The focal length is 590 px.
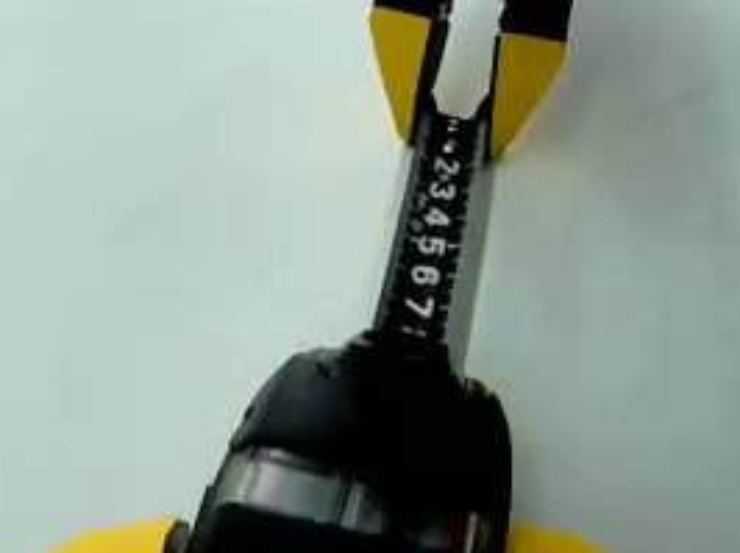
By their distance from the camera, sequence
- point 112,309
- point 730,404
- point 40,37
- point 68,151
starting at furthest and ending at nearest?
point 40,37
point 68,151
point 112,309
point 730,404

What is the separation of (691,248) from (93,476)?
0.210 metres

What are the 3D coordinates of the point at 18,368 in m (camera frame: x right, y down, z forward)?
(-0.122, 0.033, 0.177)

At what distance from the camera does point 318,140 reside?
0.216 m

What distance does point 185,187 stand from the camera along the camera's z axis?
0.687ft

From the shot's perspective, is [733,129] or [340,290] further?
[733,129]

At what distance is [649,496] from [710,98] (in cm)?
17.0

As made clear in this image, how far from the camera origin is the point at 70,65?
0.835ft

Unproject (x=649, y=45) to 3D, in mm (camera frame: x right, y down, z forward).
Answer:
(130, -104, 234)

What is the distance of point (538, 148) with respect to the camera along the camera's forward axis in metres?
0.208

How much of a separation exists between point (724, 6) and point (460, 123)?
191 millimetres

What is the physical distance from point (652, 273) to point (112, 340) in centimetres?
18.0

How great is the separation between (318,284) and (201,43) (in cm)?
14.4

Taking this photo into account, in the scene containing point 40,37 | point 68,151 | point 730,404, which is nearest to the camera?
point 730,404

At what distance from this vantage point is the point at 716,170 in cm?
19.9

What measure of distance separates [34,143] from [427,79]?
174 millimetres

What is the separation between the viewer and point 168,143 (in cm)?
22.1

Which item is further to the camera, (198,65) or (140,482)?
(198,65)

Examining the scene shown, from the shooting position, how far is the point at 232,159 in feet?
0.703

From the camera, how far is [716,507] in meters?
0.143

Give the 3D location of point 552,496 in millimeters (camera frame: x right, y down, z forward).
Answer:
(51, 61, 151)

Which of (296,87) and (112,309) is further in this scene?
(296,87)

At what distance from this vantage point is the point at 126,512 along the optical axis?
0.504 feet
